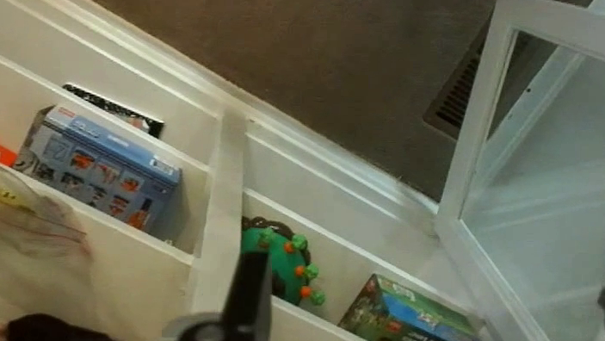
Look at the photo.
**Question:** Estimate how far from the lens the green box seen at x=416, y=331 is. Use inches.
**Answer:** From where the picture was taken, the green box seen at x=416, y=331 is about 36.8 in away.

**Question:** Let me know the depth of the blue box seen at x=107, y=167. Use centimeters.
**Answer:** The blue box seen at x=107, y=167 lies at roughly 86.8 cm from the camera.

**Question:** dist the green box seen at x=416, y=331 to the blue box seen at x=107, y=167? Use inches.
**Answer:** The distance of the green box seen at x=416, y=331 from the blue box seen at x=107, y=167 is about 20.0 in.

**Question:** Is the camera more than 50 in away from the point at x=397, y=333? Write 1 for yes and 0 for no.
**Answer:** 0

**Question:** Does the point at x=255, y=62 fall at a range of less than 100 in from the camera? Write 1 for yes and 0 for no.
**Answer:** 1

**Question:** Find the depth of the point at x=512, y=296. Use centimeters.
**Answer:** The point at x=512, y=296 appears at a camera distance of 108.6 cm.

